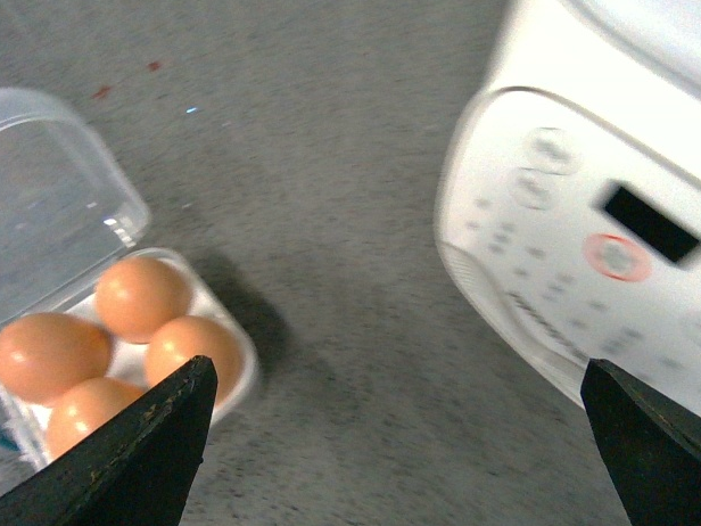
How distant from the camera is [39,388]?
0.197 metres

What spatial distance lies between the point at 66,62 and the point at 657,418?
1.592 feet

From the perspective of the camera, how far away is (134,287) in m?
0.211

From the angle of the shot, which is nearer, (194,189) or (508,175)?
(508,175)

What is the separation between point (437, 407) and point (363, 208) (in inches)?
5.35

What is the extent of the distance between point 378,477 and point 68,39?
1.498ft

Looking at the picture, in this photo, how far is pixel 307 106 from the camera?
1.171ft

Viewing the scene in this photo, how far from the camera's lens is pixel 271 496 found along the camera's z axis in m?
0.217

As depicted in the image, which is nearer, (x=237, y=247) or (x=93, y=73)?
(x=237, y=247)

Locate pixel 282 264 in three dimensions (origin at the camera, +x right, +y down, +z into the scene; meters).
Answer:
(-0.042, 0.001, 0.284)

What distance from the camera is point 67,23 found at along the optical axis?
430 millimetres

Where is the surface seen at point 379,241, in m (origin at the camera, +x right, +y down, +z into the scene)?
(0.019, -0.013, 0.291)

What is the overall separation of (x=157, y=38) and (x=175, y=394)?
42.5 cm

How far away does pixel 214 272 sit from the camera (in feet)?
0.926

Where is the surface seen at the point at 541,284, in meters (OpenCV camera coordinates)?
(0.078, 0.009, 0.185)

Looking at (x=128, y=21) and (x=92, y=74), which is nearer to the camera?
(x=92, y=74)

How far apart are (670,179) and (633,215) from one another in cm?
1.7

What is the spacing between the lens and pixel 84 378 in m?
0.207

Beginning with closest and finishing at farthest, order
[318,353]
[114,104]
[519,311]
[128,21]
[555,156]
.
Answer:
1. [555,156]
2. [519,311]
3. [318,353]
4. [114,104]
5. [128,21]

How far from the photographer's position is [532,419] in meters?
0.232

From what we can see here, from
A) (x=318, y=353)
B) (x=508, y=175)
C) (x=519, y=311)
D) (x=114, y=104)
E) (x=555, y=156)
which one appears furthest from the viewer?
(x=114, y=104)

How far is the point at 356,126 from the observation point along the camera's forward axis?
0.344 m

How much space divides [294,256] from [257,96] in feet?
0.514
